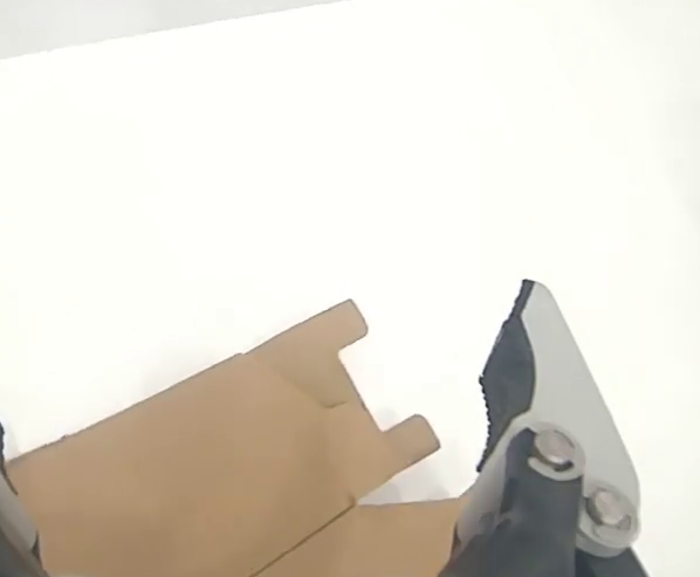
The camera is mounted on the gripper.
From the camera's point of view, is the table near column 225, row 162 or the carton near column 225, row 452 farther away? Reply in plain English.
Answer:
The table sits farther back.
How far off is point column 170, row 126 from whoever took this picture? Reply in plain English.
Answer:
0.276 m or so.
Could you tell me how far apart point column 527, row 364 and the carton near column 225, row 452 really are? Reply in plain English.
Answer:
Roughly 0.136 m.
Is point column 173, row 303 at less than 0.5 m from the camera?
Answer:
yep
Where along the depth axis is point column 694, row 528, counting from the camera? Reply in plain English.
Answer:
Estimated at 0.336 m.
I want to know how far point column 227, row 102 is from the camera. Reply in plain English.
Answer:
Depth: 0.300 m.
